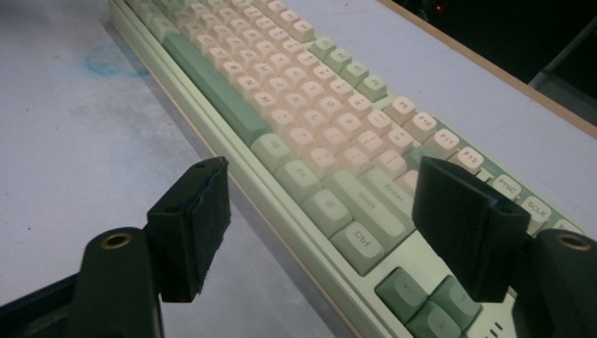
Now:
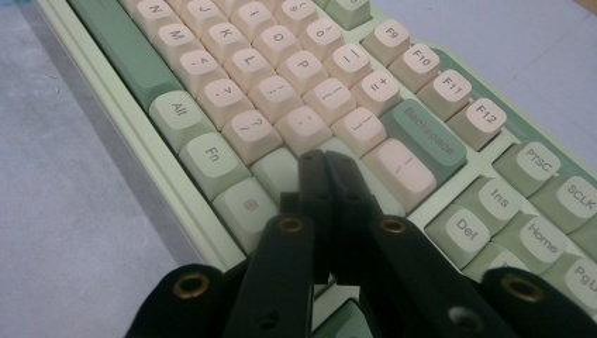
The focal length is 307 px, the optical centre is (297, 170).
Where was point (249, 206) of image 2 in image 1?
[329, 205]
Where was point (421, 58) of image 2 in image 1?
[424, 121]
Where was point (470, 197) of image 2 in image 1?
hidden
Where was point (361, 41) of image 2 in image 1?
[382, 109]
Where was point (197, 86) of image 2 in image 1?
[282, 131]
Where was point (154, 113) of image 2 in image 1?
[257, 146]
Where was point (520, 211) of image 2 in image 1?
hidden
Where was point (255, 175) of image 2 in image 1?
[327, 188]
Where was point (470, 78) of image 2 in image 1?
[457, 135]
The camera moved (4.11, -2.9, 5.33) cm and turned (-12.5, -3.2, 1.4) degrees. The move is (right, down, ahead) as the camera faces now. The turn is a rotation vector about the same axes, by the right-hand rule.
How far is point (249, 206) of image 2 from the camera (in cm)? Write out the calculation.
In image 1: (329, 205)
Lens distortion: small
Without the rotation = (329, 205) rotated by (12.5, 3.2, -1.4) degrees = (347, 137)
Shift in x = 347 - 249 = 98 px
Pixels from centre = 347 - 297 = 50 px
Depth = (focal length * move right - pixels from centre * move ahead) / shift = (307 * 4.11 - 50 * 5.33) / 98 = (1261.77 - 266.5) / 98 = 995.27 / 98 = 10.2 cm
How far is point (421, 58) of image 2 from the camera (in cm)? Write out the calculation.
In image 1: (424, 121)
Lens distortion: small
Without the rotation = (424, 121) rotated by (12.5, 3.2, -1.4) degrees = (451, 43)
Shift in x = 451 - 421 = 30 px
Pixels from centre = 451 - 297 = 154 px
Depth = (focal length * move right - pixels from centre * move ahead) / shift = (307 * 4.11 - 154 * 5.33) / 30 = (1261.77 - 820.82) / 30 = 440.95 / 30 = 14.7 cm
